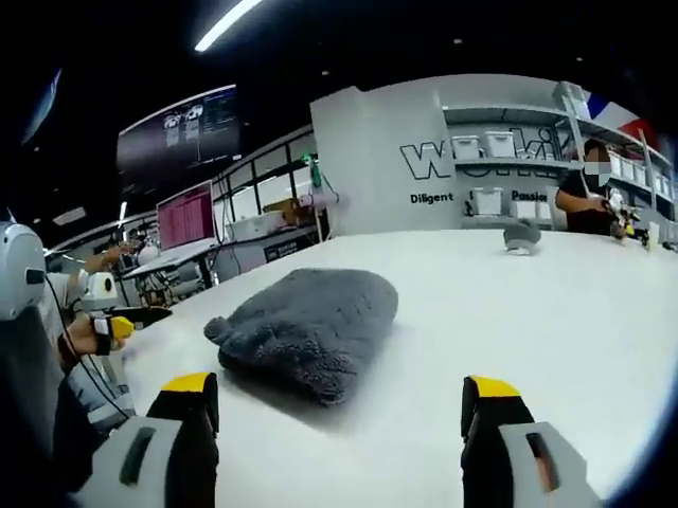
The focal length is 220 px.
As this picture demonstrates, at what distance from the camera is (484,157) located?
1.635 metres

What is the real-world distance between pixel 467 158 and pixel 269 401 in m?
2.251

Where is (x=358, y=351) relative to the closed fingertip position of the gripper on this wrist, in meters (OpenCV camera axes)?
(0.004, 0.015, 0.061)

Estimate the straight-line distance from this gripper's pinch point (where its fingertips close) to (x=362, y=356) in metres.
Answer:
0.064

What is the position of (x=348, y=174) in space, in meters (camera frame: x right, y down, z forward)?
(0.086, -1.243, 2.643)

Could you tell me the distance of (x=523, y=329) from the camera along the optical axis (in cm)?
20.5

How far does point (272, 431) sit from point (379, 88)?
10.748 ft

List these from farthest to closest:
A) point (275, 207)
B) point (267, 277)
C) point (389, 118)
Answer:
point (275, 207), point (389, 118), point (267, 277)

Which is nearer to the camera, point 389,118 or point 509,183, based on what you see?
point 509,183

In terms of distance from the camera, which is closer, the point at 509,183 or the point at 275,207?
the point at 509,183

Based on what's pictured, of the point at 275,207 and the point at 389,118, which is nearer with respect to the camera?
the point at 389,118

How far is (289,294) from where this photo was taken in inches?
10.14

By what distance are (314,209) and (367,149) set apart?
1006 millimetres

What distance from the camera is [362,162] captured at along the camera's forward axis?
2.527 m

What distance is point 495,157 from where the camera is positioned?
1403 millimetres

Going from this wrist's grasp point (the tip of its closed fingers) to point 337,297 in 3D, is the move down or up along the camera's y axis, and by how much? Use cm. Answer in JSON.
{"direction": "up", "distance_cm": 2.8}

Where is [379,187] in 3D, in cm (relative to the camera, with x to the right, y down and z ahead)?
(48.3, -105.8, 264.1)

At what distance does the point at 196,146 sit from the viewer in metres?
0.603

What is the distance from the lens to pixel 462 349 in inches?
8.33

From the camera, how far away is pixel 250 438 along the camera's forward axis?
0.459 feet

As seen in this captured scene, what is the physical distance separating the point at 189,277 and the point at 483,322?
105.26 inches

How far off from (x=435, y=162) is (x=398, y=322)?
2.583m

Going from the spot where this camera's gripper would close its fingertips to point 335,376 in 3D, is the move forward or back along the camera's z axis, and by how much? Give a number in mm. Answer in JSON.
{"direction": "forward", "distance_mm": 40}

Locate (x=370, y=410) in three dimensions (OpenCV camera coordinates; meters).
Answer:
(0.025, 0.118, 0.164)

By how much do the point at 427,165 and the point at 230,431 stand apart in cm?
280.3

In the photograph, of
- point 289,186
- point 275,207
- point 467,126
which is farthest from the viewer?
point 289,186

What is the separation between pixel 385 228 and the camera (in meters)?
2.797
